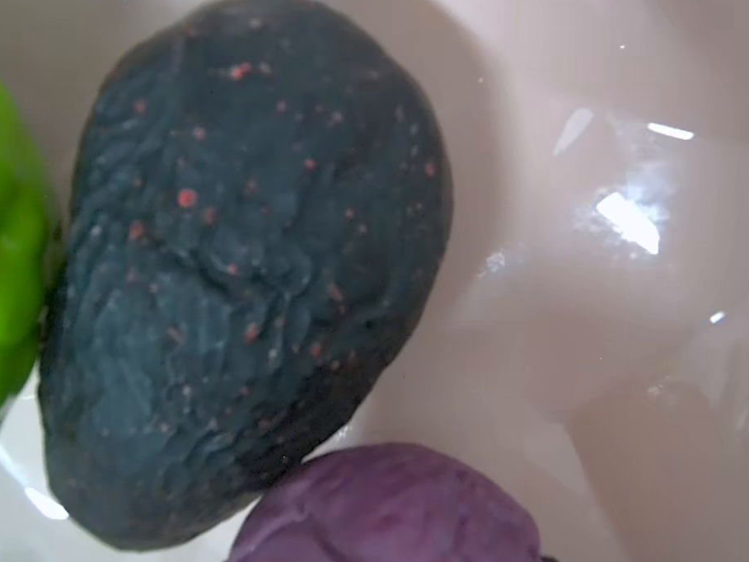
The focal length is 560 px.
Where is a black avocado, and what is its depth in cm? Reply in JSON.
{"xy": [262, 178], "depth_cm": 7.0}
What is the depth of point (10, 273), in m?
0.076
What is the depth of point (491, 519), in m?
0.079
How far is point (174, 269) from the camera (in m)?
0.070
